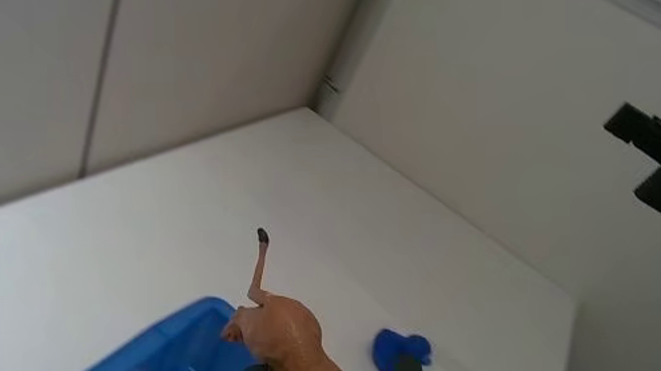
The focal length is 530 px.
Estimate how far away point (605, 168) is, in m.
0.647
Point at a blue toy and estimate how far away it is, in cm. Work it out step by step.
Position in the image: (389, 346)
Edge pixels: (373, 354), (430, 354)
Apparent span = 430 - 373 = 57 px
Physical span ~ 5.0 cm
Depth = focal length * physical span / apparent span = 530 * 5.0 / 57 = 46.5 cm
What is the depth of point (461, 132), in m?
0.725
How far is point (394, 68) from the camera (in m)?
0.748
